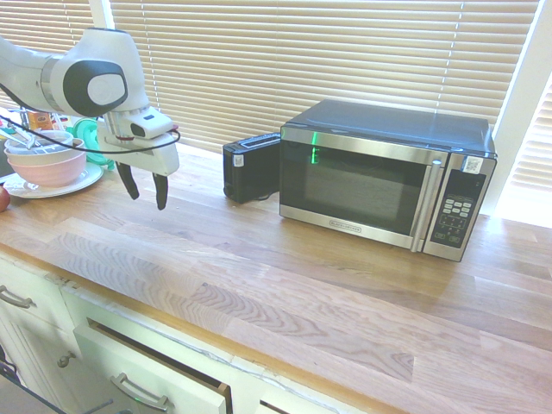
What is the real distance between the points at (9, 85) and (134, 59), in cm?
19.6
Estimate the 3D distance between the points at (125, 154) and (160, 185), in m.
0.094
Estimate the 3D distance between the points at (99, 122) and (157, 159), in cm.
17.3
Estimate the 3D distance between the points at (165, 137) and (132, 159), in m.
0.099
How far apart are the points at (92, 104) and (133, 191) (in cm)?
27.3
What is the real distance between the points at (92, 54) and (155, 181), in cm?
25.3
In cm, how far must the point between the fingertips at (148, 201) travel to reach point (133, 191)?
4.4
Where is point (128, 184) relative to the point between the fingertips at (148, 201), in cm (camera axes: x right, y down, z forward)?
-4.0, -3.8, -1.1
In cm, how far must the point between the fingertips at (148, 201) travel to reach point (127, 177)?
6.9
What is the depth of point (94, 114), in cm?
54.3
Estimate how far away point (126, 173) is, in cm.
74.0
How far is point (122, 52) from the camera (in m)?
0.570
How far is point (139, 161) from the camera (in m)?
0.682
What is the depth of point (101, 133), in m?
0.698
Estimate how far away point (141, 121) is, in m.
0.623
